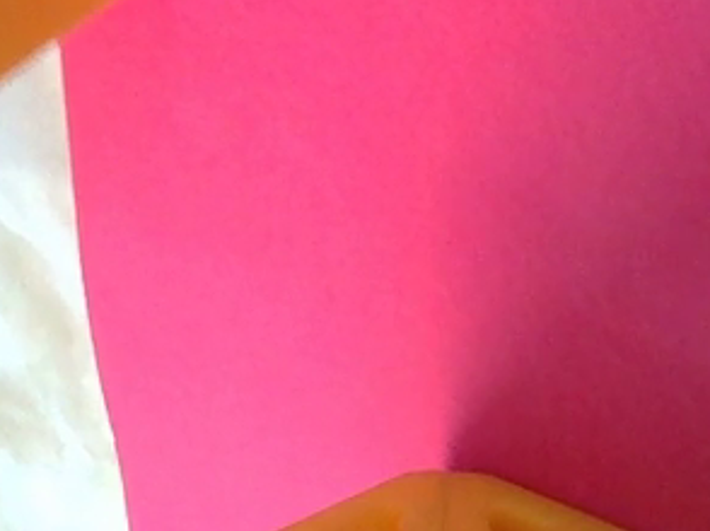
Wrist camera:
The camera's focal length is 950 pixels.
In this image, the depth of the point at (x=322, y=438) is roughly 0.107 metres.
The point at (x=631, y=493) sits 0.080 metres from the camera.
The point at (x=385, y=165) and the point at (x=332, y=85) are 0.009 metres apart.
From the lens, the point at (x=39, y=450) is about 0.160 metres away.
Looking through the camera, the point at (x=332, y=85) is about 0.087 metres away.
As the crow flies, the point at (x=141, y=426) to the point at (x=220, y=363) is 0.024 metres.
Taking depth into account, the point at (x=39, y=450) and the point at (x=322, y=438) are 0.071 metres apart.
